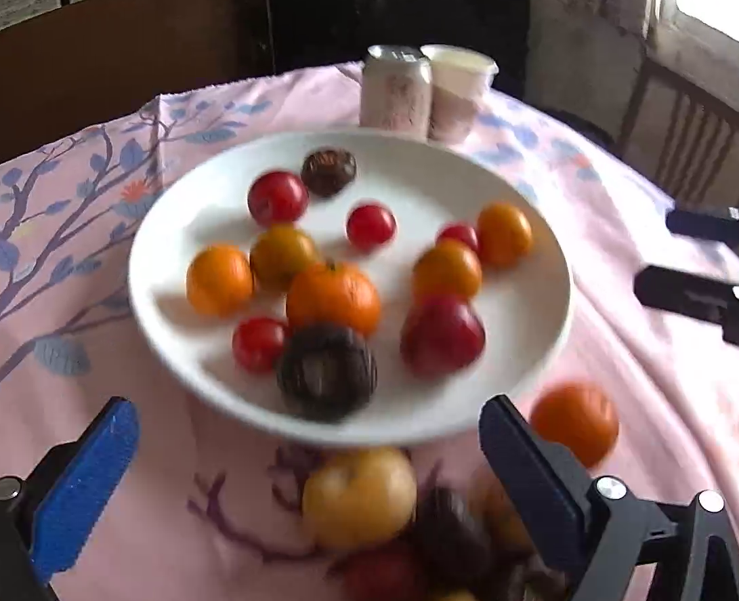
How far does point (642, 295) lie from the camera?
0.467ft

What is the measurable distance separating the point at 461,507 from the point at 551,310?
0.123 meters

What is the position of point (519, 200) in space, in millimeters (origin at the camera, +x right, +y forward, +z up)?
(106, 272, 68)

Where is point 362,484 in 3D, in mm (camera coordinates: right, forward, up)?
(-1, 133, -63)

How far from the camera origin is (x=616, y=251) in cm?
28.9

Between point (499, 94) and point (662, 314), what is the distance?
0.366m

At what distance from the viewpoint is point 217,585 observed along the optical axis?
5.08 inches

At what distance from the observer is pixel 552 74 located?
1.291 m

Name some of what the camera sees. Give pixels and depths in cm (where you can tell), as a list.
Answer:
- small red tomato [459,236]
- orange [574,423]: 15.7 cm
- large red fruit [442,335]: 17.7 cm

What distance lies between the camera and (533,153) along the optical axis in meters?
0.377

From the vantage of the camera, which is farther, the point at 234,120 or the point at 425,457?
the point at 234,120

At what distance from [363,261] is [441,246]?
57 mm

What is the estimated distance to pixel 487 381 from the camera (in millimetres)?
195

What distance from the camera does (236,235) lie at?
25.7 centimetres

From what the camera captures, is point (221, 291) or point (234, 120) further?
point (234, 120)

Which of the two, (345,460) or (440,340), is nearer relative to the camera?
(345,460)

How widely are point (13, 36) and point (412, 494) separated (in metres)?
1.110

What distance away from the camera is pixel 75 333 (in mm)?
197
